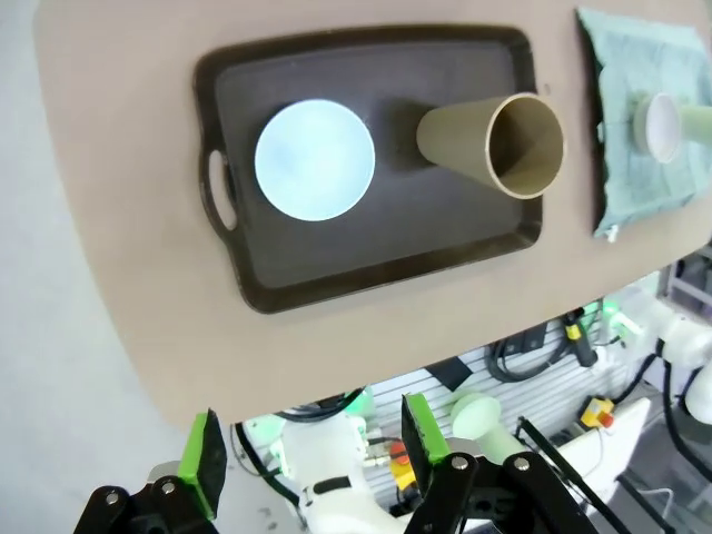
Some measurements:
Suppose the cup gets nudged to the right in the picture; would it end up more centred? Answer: no
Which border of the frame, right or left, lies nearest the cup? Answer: right
